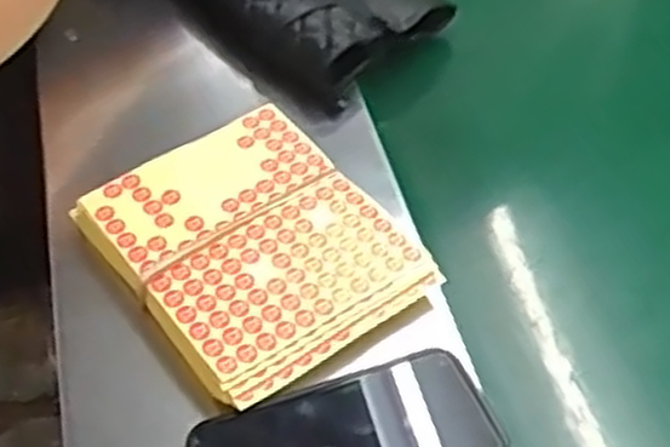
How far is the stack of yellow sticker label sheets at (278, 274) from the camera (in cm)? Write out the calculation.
Edges: (174, 148), (336, 354)
Real size ≈ 16.5 cm
Size in pixels = sqrt((336 - 174)^2 + (354 - 148)^2) = 262 px
Focal length ≈ 930 px
Depth = focal length * real size / size in pixels = 930 * 16.5 / 262 = 58.6 cm
